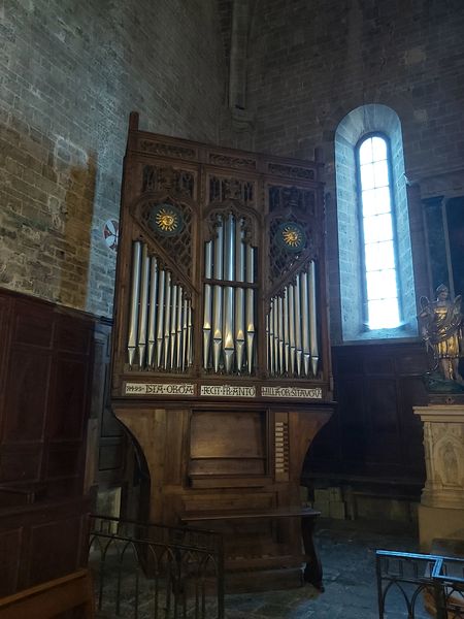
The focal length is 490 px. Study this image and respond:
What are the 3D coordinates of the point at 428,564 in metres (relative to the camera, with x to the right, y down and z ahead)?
(1.70, 2.21, 4.24)

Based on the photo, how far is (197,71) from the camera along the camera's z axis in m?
10.1

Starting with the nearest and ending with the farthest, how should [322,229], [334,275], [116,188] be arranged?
[322,229] < [116,188] < [334,275]

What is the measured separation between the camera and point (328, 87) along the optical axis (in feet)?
33.1

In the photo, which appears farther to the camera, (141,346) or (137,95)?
(137,95)

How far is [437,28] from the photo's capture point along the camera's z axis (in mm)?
9234

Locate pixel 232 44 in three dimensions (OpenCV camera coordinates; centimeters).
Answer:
(1, -588, 1092)

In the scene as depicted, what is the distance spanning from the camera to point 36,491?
511 centimetres

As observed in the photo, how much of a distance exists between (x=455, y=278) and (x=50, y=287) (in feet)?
20.5

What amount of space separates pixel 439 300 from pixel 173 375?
366 centimetres

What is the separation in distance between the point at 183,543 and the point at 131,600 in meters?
0.68

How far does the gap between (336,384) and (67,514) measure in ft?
17.0

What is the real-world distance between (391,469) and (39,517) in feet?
18.1

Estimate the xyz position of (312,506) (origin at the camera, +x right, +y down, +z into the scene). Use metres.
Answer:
(1.36, 3.29, 8.22)

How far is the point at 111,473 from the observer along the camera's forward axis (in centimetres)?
702

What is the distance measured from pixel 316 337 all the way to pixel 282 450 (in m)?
1.33

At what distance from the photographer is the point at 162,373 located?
5078 mm

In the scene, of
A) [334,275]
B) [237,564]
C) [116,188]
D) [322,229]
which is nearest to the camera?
[237,564]

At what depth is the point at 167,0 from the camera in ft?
30.7

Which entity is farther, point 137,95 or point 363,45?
point 363,45

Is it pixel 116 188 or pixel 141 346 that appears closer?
pixel 141 346

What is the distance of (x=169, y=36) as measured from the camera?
30.5 feet

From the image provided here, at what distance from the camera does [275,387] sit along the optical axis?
5.39 metres
